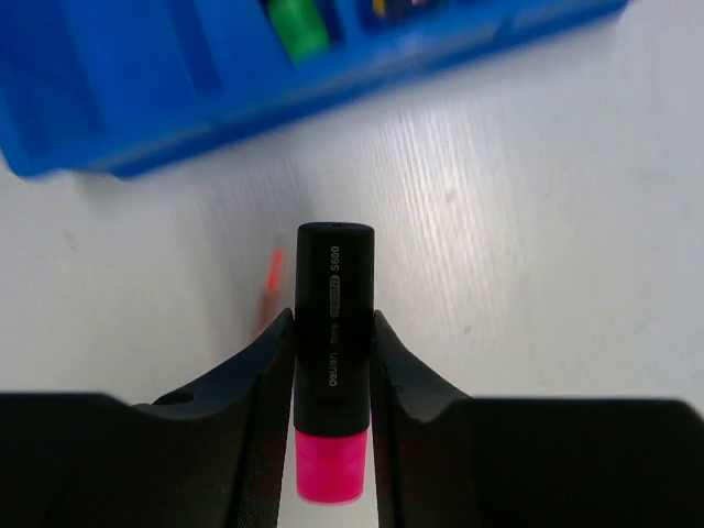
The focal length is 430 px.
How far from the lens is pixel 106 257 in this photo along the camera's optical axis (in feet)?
0.971

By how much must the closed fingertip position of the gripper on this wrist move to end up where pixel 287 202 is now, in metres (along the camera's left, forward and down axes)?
(0.037, 0.136, -0.061)

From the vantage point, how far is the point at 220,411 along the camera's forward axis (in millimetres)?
63

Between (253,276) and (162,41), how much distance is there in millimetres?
161

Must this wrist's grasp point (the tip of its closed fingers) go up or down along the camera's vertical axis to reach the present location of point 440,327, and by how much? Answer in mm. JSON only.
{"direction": "down", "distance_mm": 22}

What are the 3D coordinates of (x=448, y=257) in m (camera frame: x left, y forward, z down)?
(-0.064, 0.286, -0.008)

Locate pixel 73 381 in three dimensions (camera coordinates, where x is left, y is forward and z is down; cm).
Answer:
(20.3, 31.0, 8.0)

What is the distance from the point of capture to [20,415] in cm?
3.3

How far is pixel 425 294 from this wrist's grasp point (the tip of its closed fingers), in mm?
152

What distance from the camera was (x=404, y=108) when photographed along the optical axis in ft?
0.899

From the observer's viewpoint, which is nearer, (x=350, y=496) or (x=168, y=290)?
(x=350, y=496)

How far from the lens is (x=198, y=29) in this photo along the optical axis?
26.9 centimetres

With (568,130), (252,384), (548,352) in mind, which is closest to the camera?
(252,384)

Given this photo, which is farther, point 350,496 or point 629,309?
point 629,309

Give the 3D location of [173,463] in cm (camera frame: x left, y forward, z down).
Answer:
(2.1, 5.0, 2.2)

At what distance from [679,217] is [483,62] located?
162 millimetres

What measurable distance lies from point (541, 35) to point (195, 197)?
0.786 ft

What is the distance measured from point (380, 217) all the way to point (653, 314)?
195 millimetres

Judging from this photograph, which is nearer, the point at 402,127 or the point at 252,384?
the point at 252,384

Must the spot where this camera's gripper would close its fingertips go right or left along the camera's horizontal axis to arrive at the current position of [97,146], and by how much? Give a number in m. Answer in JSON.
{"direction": "left", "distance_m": 0.114}

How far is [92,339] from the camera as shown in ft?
1.000

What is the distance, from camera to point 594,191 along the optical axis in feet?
0.906

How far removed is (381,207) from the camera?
0.284m

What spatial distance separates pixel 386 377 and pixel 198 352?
24.6 cm

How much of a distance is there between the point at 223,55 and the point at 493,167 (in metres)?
0.186

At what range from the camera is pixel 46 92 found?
0.233 meters

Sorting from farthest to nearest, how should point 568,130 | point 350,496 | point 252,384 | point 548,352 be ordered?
point 548,352 → point 568,130 → point 350,496 → point 252,384
